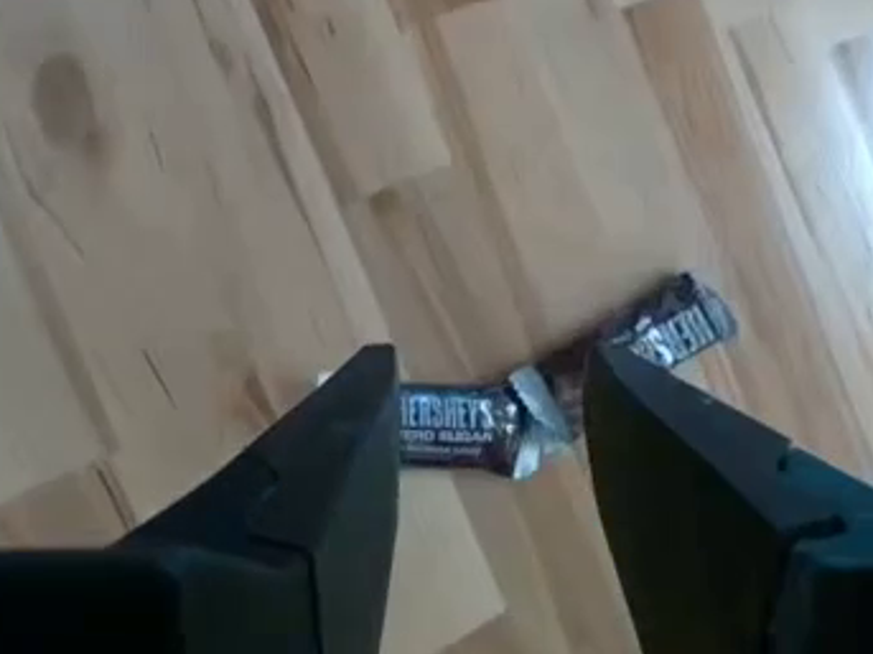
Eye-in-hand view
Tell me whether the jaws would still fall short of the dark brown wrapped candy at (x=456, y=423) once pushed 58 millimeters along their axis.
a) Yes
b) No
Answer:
a)
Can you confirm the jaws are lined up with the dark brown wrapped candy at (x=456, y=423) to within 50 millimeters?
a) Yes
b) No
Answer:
b)
